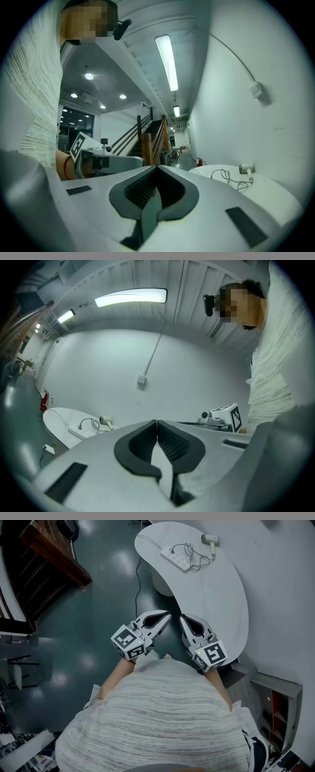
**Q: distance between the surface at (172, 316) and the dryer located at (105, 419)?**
1.833 meters

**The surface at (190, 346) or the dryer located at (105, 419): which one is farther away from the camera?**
The surface at (190, 346)

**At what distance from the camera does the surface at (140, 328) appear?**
1.120 meters

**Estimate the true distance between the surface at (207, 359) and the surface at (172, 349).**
0.560 meters

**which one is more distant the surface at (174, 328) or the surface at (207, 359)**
The surface at (174, 328)

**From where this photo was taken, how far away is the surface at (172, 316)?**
1.063 meters

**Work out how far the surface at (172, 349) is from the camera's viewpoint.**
0.984 meters

